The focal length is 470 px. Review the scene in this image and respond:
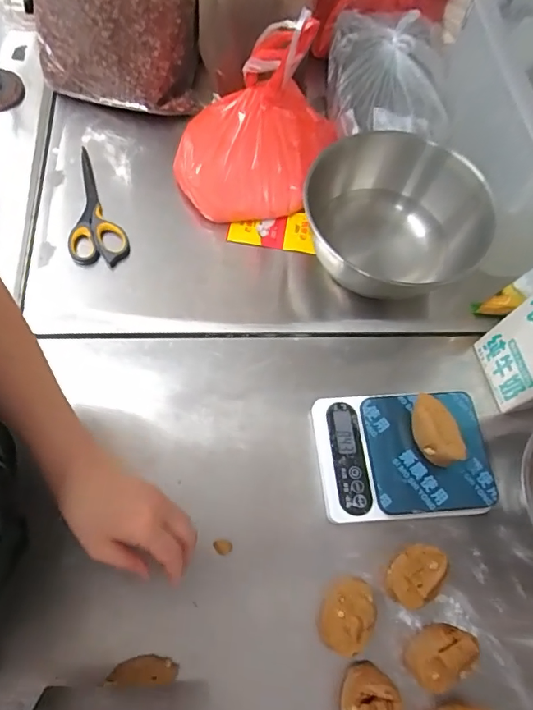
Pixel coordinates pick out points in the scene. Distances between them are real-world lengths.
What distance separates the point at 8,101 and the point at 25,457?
56.2 cm

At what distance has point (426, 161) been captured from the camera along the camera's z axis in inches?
23.17

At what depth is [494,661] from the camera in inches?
17.74

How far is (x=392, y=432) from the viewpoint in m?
0.505

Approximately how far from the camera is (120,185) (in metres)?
0.707

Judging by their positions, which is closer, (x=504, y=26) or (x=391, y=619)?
(x=391, y=619)

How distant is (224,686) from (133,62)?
2.447ft

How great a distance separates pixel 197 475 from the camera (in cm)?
49.9

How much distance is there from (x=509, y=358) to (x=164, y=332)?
39.1cm

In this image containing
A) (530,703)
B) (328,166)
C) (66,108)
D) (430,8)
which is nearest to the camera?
(530,703)

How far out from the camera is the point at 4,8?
0.751 m

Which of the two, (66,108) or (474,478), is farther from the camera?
(66,108)

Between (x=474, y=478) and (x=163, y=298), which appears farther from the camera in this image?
(x=163, y=298)

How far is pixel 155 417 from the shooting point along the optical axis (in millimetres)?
530

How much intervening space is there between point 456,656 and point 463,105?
0.650 m

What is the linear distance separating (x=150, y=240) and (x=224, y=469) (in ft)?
1.081

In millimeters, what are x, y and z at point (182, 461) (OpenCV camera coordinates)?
(-94, 118, 501)

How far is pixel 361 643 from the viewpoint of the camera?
41.2cm

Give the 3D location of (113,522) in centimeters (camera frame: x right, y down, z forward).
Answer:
(-12.5, 13.7, 36.2)

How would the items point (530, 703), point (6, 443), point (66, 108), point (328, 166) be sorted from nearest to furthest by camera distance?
point (6, 443), point (530, 703), point (328, 166), point (66, 108)

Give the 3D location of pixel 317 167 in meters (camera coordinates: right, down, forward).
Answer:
(0.057, -0.221, 0.577)

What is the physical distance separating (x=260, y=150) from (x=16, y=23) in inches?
20.74

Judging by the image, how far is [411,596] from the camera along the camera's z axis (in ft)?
1.428
